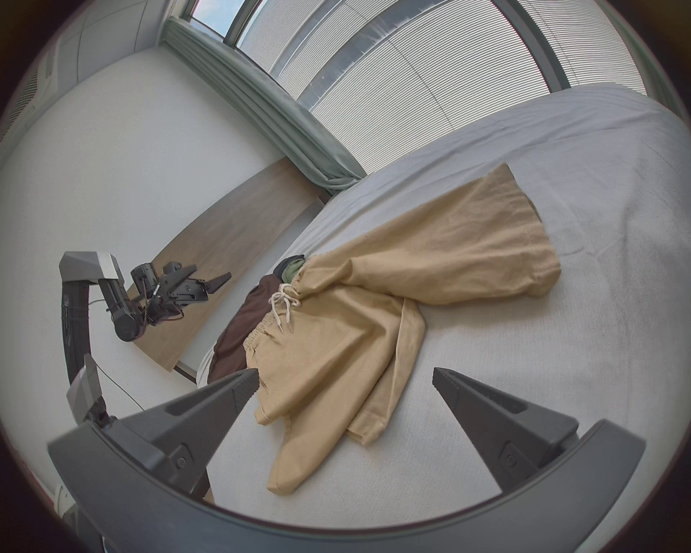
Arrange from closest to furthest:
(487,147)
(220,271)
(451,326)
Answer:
(451,326)
(487,147)
(220,271)

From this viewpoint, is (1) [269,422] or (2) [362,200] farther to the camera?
(2) [362,200]

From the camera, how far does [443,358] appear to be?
141 mm

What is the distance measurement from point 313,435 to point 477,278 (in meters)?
0.206

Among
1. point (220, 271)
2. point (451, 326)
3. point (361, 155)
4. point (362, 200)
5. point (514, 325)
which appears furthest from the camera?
point (361, 155)

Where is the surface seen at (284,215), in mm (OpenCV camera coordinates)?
(-384, -383, 1107)

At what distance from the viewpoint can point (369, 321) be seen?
209 mm

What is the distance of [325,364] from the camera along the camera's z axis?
20.1 centimetres

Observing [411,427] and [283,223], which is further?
[283,223]

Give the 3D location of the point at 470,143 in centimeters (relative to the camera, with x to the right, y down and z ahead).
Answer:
(36.9, -39.3, 41.3)

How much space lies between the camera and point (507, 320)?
0.119m

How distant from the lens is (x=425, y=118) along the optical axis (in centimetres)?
79.0

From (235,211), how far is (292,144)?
0.595 meters

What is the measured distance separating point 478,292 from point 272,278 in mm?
542

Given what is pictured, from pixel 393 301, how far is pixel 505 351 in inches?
4.83

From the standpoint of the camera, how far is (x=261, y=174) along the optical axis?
1.044 meters

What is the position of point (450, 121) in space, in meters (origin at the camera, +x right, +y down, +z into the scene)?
(0.566, -0.840, 0.740)

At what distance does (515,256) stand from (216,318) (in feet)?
3.455

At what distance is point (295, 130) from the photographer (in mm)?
1003

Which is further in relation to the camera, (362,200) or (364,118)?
(364,118)

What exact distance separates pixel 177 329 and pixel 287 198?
3.189ft

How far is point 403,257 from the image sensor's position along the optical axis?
0.217 m

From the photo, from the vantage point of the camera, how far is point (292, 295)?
0.389 metres
